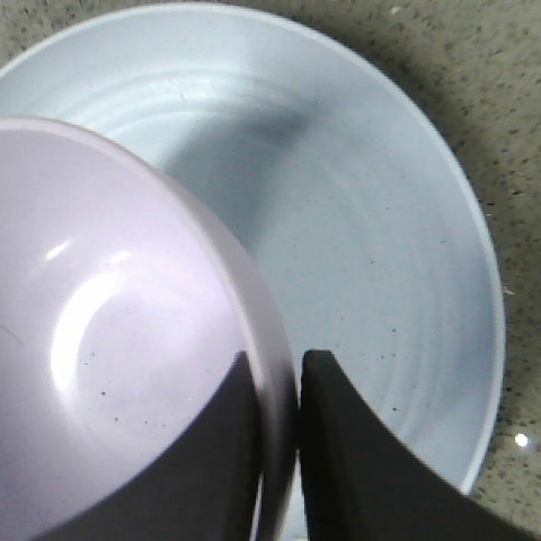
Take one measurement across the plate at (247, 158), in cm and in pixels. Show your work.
True size ≈ 18.6 cm
Edge pixels: (67, 32), (504, 338)
Size in the image = √((504 − 67)² + (338 − 32)²) = 533 px
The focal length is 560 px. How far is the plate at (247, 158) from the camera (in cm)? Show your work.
Depth = focal length × true size ÷ size in the image = 560 × 18.6 ÷ 533 = 19.5 cm
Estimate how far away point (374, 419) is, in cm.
8.9
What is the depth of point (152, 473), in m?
0.075
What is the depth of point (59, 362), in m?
0.167
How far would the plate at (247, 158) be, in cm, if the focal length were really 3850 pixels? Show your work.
Depth = focal length × true size ÷ size in the image = 3850 × 18.6 ÷ 533 = 134.4 cm
